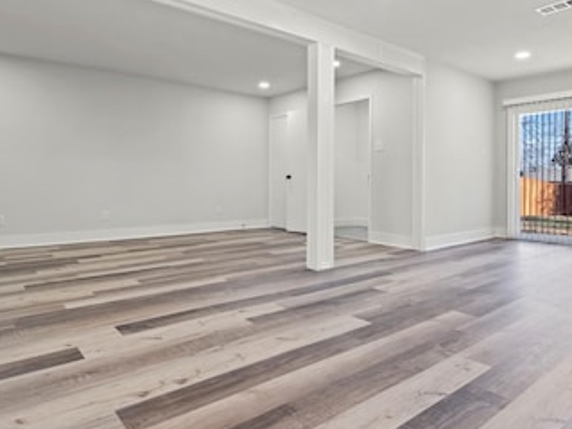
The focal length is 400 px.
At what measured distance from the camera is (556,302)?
3.17 m

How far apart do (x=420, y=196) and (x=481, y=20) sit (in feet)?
7.63

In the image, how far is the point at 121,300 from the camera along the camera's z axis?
324 cm

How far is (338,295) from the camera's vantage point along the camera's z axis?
3394 millimetres

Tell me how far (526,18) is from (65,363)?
16.8 ft

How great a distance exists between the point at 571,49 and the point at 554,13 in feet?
4.64

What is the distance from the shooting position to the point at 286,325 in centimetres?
268

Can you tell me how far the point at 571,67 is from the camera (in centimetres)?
583

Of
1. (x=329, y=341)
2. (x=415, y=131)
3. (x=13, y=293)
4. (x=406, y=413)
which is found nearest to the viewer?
(x=406, y=413)

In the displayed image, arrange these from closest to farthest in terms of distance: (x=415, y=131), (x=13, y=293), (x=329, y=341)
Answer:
1. (x=329, y=341)
2. (x=13, y=293)
3. (x=415, y=131)

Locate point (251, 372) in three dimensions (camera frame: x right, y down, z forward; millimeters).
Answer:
(-163, 781, 2044)

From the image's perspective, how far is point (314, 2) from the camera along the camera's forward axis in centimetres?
388

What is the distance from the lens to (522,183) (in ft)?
21.9

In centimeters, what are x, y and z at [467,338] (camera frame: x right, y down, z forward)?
(112, 75, 246)

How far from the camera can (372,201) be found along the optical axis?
6.32 m

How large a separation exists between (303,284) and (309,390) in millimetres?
1883

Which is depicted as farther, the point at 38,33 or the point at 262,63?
the point at 262,63

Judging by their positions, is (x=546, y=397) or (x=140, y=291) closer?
(x=546, y=397)

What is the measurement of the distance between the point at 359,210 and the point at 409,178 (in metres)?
3.36

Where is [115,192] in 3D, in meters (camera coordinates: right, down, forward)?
(-2.73, -0.37, 6.54)

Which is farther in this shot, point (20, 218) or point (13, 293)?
point (20, 218)

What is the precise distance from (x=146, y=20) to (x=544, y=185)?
6.39 meters

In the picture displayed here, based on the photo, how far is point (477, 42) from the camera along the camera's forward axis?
4910 mm
